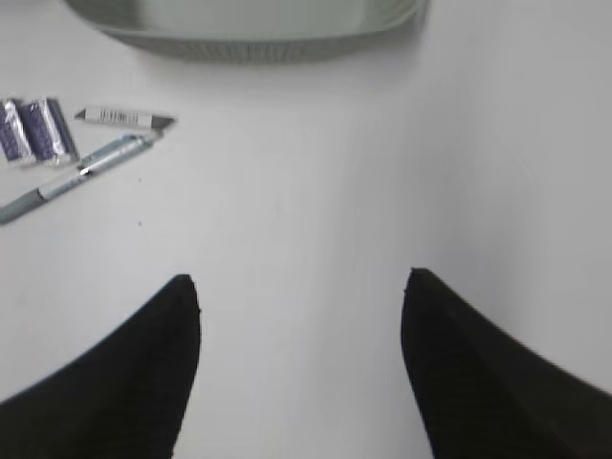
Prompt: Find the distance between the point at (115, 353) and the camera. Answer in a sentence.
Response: The distance between the lens and the point at (115, 353) is 8.1 cm.

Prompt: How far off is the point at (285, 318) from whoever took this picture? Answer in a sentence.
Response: In this image, the depth of the point at (285, 318) is roughly 36.4 cm.

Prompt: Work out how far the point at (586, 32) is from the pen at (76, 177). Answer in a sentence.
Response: The distance from the point at (586, 32) to the pen at (76, 177) is 39.3 cm.

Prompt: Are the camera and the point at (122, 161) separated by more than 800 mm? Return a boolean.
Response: False

